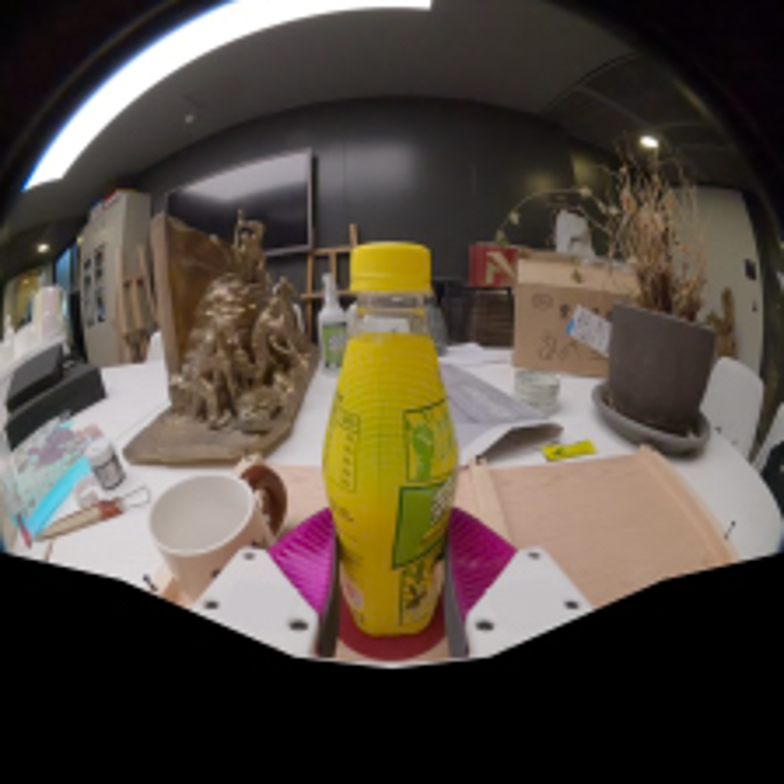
Please check if the yellow bottle's width goes beyond 0.07 m. Yes or no? No
